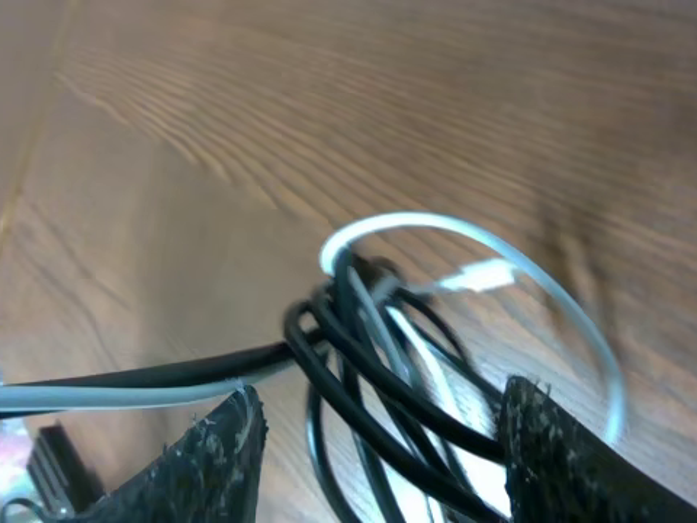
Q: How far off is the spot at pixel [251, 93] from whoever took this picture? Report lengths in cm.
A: 44.8 cm.
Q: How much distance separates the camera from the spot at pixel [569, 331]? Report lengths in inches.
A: 10.1 in.
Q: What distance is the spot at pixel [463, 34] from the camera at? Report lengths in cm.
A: 31.6 cm.
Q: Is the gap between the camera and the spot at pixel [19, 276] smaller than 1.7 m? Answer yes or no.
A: Yes.
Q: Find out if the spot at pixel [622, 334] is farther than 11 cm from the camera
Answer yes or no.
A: Yes.
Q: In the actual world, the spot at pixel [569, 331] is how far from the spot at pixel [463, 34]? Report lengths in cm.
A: 20.8 cm.
